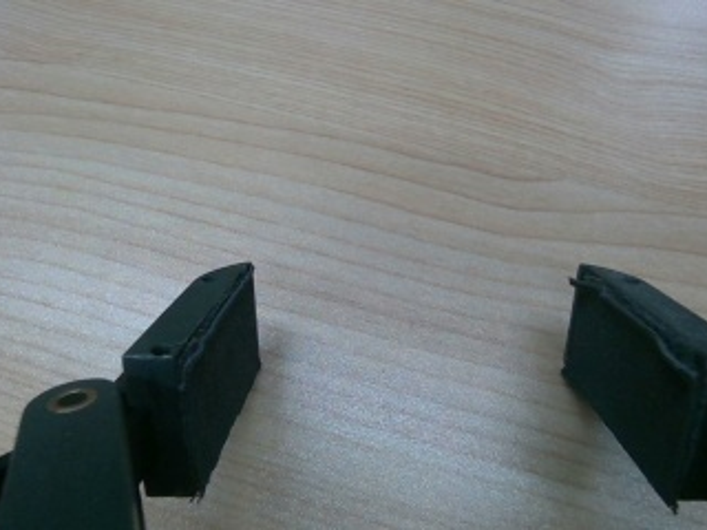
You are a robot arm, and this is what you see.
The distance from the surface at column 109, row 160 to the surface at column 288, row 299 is 6.9 cm.
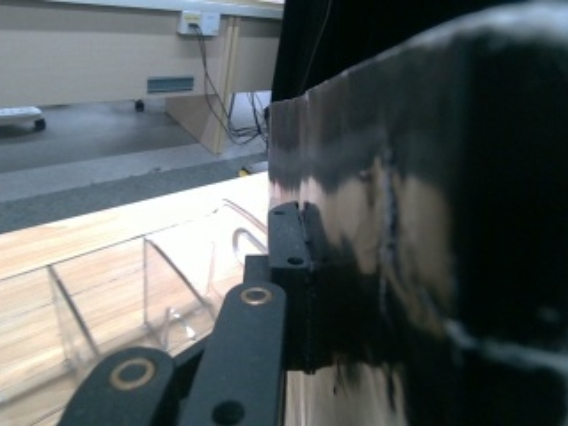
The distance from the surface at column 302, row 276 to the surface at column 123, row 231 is 48.2 cm.
